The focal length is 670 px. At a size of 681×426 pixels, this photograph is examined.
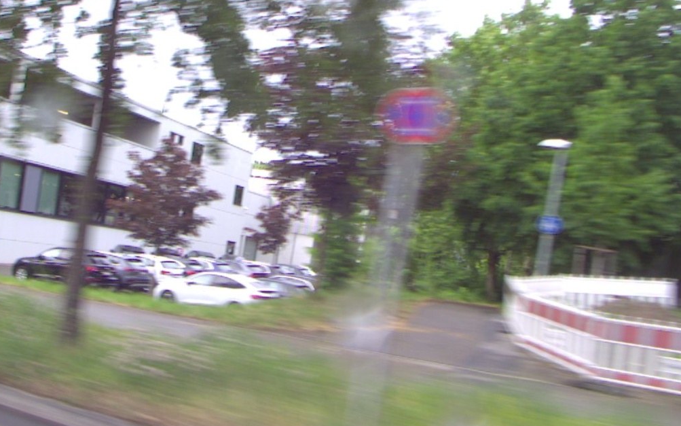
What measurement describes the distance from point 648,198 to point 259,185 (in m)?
52.6

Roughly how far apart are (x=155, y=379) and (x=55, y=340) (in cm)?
197

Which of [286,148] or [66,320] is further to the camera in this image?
[286,148]

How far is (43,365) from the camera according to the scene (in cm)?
652

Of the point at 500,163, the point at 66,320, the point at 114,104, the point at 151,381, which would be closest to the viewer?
the point at 151,381

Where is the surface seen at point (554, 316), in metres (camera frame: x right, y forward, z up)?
(3.48, 11.58, -1.68)

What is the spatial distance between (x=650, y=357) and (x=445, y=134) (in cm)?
912

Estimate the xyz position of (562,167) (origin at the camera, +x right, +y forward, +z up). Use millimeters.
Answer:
(7085, 23299, 1360)

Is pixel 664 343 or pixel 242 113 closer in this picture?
pixel 242 113

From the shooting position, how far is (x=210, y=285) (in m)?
22.4

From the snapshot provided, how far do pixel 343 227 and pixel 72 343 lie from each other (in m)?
11.3

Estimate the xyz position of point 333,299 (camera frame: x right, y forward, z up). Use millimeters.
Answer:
(-187, 16497, -2056)

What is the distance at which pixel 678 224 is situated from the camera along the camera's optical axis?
21874 millimetres

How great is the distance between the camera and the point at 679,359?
473 inches

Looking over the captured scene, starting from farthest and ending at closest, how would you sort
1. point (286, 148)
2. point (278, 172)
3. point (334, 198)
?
point (278, 172), point (334, 198), point (286, 148)

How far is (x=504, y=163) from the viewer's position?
22291 millimetres

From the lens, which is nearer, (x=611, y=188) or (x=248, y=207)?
(x=611, y=188)

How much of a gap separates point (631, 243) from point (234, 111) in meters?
18.9

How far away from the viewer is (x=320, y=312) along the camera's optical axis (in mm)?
14568

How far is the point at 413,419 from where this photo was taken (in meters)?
6.30

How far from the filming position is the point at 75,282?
25.9 feet

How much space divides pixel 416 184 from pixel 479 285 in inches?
728

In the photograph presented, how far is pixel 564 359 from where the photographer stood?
1125 centimetres
